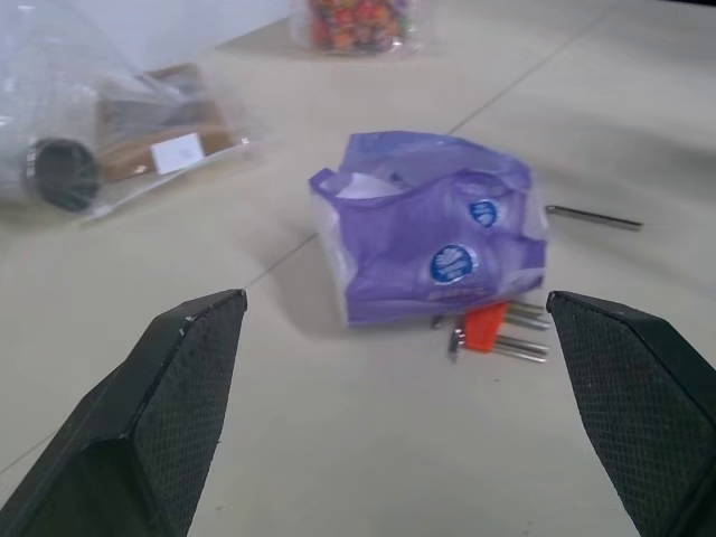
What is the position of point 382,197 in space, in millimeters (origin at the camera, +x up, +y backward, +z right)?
(43, -253, 14)

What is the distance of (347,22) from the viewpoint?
503mm

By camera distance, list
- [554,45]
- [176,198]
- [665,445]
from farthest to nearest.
[554,45]
[176,198]
[665,445]

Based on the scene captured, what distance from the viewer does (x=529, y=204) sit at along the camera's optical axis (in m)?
0.252

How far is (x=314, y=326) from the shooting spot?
26.2cm

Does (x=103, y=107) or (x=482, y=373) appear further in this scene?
(x=103, y=107)

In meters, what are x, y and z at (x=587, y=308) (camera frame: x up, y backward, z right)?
(-0.007, -0.087, 0.046)

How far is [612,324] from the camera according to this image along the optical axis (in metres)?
0.077

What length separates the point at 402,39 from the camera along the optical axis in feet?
1.748

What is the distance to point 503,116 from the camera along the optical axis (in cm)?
41.5

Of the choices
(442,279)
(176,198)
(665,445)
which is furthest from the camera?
(176,198)

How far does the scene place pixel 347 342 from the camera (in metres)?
0.253

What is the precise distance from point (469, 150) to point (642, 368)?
0.211 meters

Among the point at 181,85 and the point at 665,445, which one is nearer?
the point at 665,445

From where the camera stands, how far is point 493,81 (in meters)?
0.466

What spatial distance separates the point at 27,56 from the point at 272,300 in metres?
0.292

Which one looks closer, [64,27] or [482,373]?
[482,373]

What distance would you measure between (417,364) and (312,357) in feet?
0.192

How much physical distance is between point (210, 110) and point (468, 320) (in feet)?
1.007

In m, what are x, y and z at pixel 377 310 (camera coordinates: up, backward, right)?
(-0.021, -0.244, 0.011)

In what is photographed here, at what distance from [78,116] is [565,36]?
547mm

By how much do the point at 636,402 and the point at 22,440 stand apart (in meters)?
0.272

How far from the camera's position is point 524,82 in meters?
0.461
